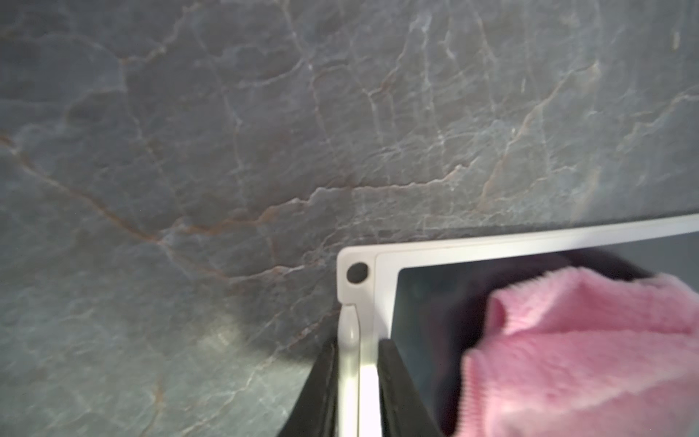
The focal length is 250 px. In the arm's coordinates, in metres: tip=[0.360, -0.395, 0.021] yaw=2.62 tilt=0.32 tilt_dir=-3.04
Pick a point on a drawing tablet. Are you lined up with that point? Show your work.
Drawing tablet: pixel (383, 298)
Spot straight below the gripper: (350, 353)
Error right in the picture ≈ 0.012 m
Error up in the picture ≈ 0.022 m
Picture right, in the arm's axes = (cos(yaw), sin(yaw)) = (cos(2.62), sin(2.62)) = (-0.867, 0.498)
Picture up, in the arm's axes = (-sin(yaw), cos(yaw)) = (-0.498, -0.867)
Move = error right · picture right + error up · picture up = 0.012 · (-0.867, 0.498) + 0.022 · (-0.498, -0.867) = (-0.021, -0.013) m
Target = tip + move = (0.360, -0.395) + (-0.021, -0.013) = (0.339, -0.408) m
Length of the move = √((-0.021)² + (-0.013)²) = 0.025 m
Lined up (within 0.02 m)? 0.025 ≥ 0.02, so no
